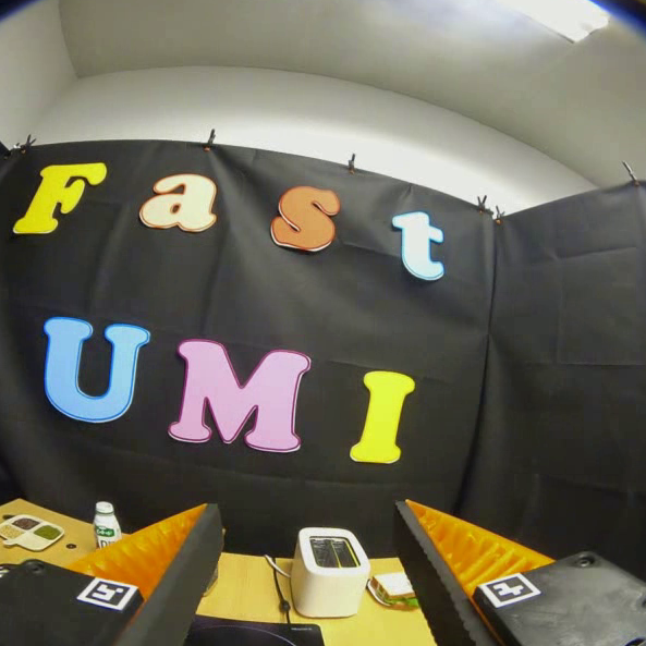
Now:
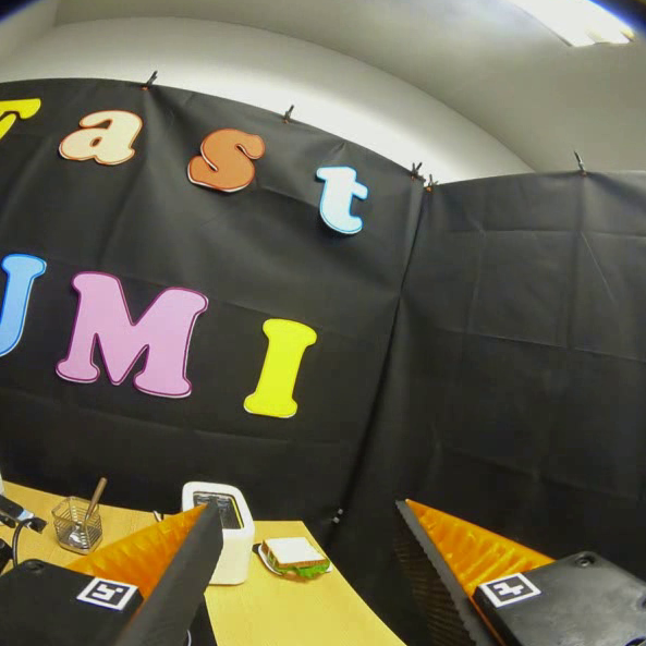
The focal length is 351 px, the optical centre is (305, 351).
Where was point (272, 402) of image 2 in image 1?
[377, 449]
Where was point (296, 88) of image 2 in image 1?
[349, 132]
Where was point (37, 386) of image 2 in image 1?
[150, 446]
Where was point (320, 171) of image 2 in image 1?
[395, 220]
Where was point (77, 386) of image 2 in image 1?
[190, 445]
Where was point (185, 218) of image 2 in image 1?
[278, 281]
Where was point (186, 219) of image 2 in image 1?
[279, 282]
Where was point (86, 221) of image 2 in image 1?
[182, 290]
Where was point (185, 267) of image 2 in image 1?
[285, 329]
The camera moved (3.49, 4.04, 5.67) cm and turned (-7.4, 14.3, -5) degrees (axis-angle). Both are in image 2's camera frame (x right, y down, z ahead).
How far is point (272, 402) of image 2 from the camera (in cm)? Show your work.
Match in image 1: (377, 449)
Lens distortion: too large to triangulate
Depth by eye ≈ 101.5 cm
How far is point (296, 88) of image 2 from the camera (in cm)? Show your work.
Match in image 1: (349, 132)
Lens distortion: too large to triangulate
Depth by eye ≈ 116.7 cm
